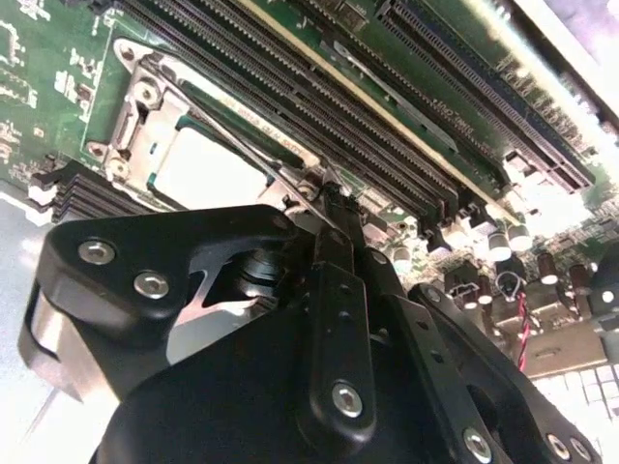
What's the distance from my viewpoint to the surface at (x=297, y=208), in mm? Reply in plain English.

In camera coordinates, the surface at (x=297, y=208) has a depth of 164 mm.

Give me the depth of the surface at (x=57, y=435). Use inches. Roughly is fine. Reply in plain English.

The range from the camera to the surface at (x=57, y=435) is 7 in.

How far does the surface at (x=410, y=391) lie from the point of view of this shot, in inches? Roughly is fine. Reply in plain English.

Relative to the camera, the surface at (x=410, y=391) sits at a depth of 3 in.

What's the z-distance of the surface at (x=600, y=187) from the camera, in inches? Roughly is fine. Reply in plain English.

The surface at (x=600, y=187) appears at a camera distance of 5 in.

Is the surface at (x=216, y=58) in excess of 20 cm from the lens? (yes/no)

no

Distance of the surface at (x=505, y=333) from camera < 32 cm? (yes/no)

yes

